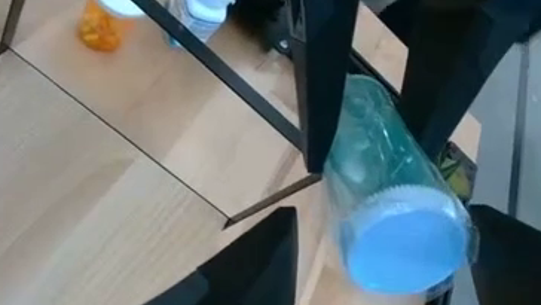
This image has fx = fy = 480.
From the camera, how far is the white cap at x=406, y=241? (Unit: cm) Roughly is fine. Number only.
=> 10
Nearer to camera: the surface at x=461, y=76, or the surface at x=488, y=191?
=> surface at x=461, y=76
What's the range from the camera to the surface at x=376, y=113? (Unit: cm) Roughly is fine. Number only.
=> 13
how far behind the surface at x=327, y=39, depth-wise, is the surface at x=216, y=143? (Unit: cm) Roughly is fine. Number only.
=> 36
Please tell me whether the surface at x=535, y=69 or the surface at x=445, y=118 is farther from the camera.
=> surface at x=535, y=69
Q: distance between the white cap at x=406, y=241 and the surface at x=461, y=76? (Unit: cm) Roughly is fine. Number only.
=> 5
